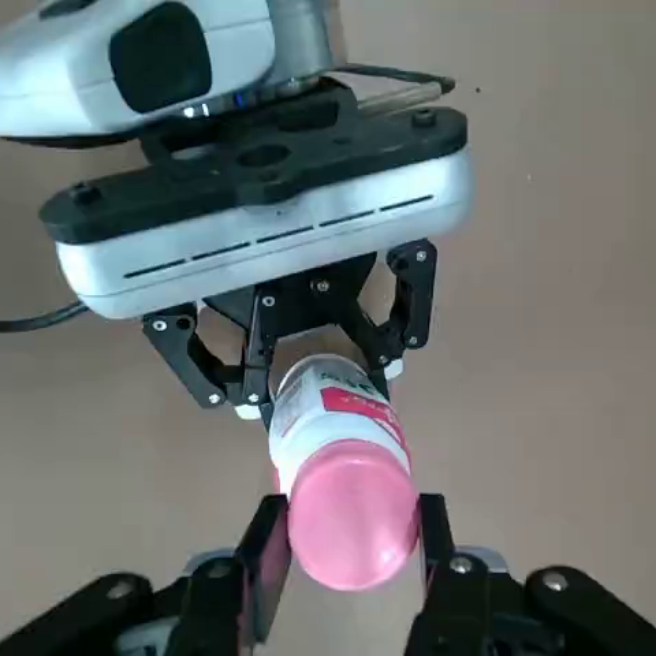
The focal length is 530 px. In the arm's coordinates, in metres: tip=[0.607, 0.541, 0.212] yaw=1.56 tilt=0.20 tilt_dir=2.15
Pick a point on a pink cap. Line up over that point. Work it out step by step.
Pink cap: pixel (346, 511)
Going straight down, the gripper lands at: (356, 515)
Error right in the image ≈ -0.003 m
Error up in the image ≈ 0.005 m
Image right, in the arm's axes = (cos(yaw), sin(yaw)) = (cos(1.56), sin(1.56)) = (0.011, 1.000)
Image up, in the arm's axes = (-sin(yaw), cos(yaw)) = (-1.000, 0.011)
Move = error right · image right + error up · image up = -0.003 · (0.011, 1.000) + 0.005 · (-1.000, 0.011) = (-0.005, -0.003) m
New position = tip + move = (0.607, 0.541) + (-0.005, -0.003) = (0.602, 0.538) m
Length of the move = √((-0.005)² + (-0.003)²) = 0.006 m
Lined up before moving (within 0.02 m)? 0.006 < 0.02, so yes
